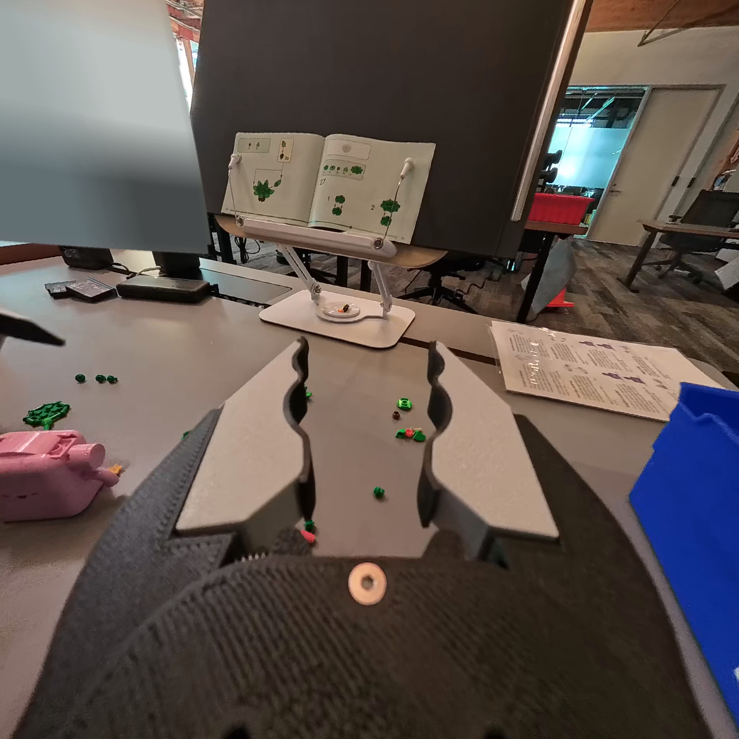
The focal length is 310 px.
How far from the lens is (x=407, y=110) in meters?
0.326

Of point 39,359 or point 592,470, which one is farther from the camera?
point 39,359

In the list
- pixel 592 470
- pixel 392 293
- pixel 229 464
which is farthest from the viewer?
pixel 392 293

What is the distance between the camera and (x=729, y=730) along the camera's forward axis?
143 millimetres

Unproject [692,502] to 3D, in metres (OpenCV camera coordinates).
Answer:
(0.191, 0.079, 0.183)

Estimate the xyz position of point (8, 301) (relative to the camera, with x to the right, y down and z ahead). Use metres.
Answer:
(-0.546, -0.103, 0.469)

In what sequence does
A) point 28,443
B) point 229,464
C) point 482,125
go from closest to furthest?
point 229,464
point 28,443
point 482,125

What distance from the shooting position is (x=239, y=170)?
0.406 m

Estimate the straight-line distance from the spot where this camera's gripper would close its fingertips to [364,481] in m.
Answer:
0.138

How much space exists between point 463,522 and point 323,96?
0.458 meters

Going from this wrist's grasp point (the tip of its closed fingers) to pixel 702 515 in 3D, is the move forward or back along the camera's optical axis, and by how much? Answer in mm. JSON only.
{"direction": "forward", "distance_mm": 22}

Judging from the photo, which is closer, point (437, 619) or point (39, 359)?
point (437, 619)

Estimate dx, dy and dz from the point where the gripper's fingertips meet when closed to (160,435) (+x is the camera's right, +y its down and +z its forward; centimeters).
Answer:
(-18.1, 7.2, 11.6)

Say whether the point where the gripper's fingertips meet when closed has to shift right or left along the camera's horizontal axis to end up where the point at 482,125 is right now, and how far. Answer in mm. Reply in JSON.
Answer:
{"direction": "right", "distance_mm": 111}

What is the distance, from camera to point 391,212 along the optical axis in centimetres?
33.5

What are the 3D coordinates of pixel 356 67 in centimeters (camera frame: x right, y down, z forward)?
(-1.5, -33.1, 34.0)

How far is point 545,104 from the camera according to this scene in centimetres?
28.4

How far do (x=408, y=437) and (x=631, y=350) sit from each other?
0.426 m

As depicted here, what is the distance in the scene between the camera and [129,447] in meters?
0.255

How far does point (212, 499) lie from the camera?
6.7 cm

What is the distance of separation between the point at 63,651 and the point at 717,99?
773.9 cm

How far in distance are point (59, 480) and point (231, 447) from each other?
0.196m

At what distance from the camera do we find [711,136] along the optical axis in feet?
15.146

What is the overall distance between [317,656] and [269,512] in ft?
0.092

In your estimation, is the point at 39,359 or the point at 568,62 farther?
the point at 39,359

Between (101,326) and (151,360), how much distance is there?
0.135 metres

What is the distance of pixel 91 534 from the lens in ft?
0.645
